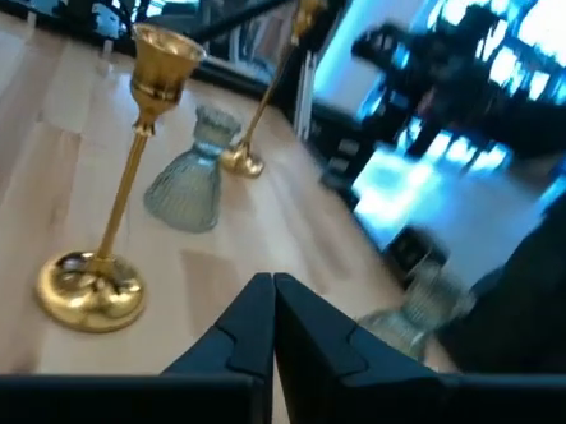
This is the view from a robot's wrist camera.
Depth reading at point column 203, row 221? 14.5 inches from the camera.
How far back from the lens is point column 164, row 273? The camera is 12.0 inches from point column 164, row 273.
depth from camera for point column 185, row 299 Depth: 11.6 inches.
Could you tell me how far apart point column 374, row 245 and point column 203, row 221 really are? They're about 9.1 inches apart.
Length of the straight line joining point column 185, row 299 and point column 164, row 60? About 6.9 inches, straight-line.
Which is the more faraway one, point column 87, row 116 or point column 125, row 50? I'd go with point column 125, row 50.
